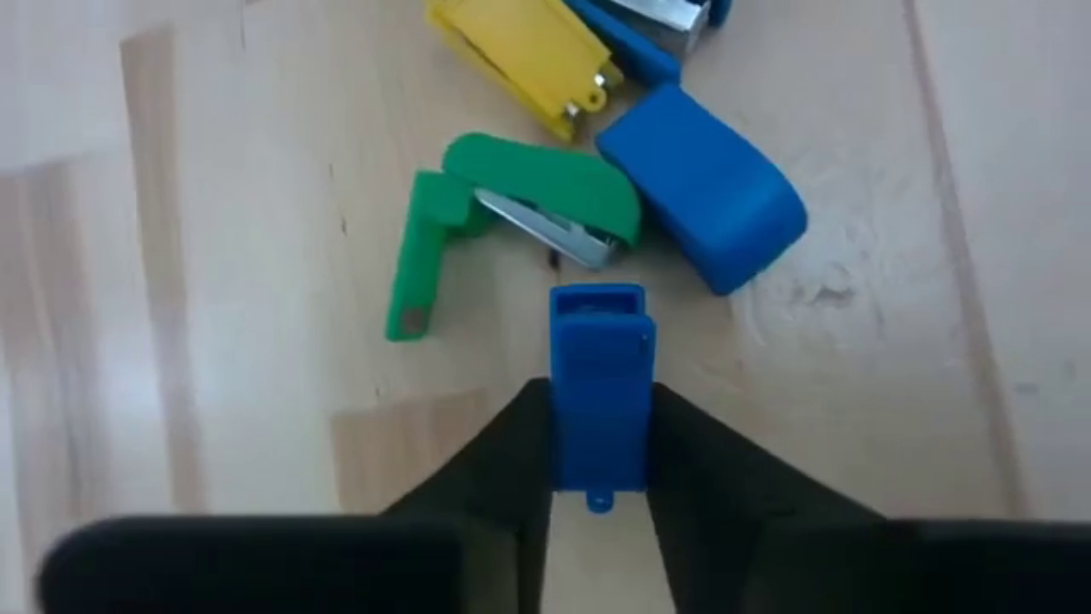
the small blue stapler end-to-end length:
4.0 centimetres
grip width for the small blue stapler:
1.5 centimetres
